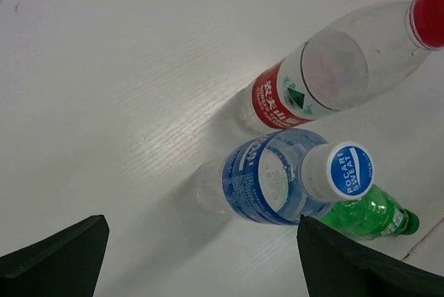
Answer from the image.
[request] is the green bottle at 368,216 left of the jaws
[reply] No
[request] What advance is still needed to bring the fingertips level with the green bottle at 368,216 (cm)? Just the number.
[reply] 11.3
